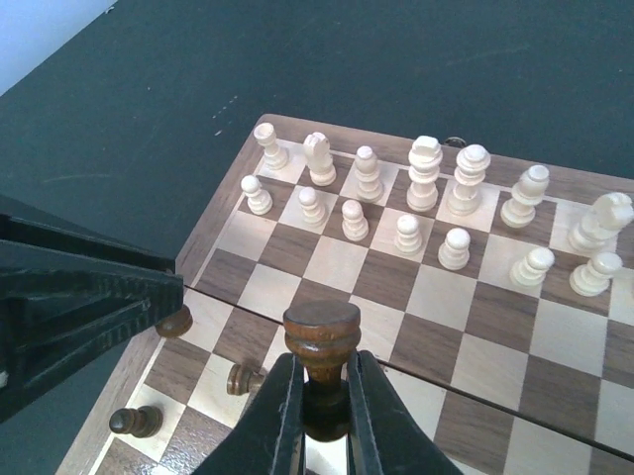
Depth-wise, which is further back, the spot at (294, 189) or the spot at (468, 20)?
the spot at (468, 20)
Need the closer of the spot at (320, 259) and the spot at (228, 31) to the camera.
the spot at (320, 259)
Is the spot at (93, 104) less than 28 centimeters away from where the picture was taken?
no
